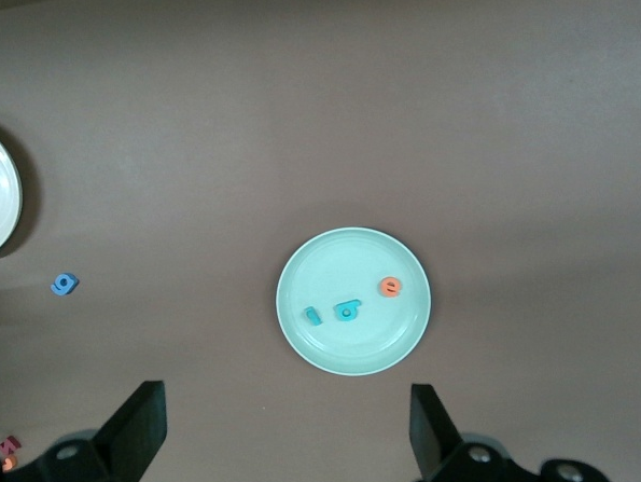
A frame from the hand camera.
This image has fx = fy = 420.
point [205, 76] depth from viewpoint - 528 mm
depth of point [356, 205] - 541 mm
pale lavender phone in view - No
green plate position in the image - [338, 260]
